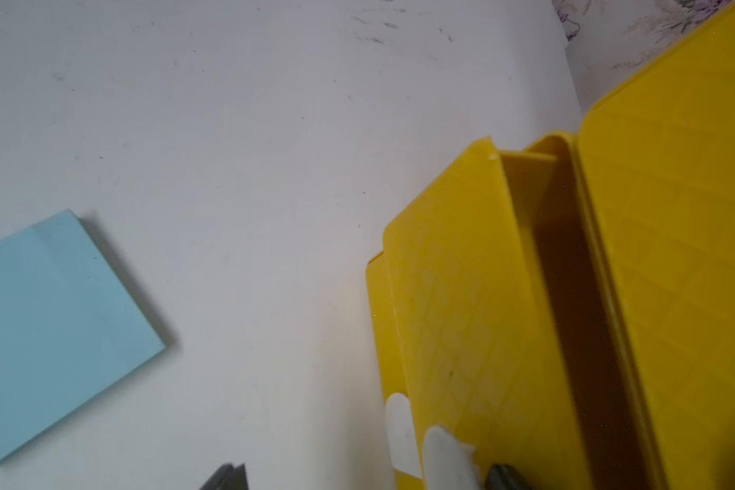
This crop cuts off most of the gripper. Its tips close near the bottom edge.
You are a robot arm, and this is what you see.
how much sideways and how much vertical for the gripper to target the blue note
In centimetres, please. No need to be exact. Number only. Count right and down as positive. (-15, +0)
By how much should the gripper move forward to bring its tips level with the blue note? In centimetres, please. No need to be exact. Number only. 7
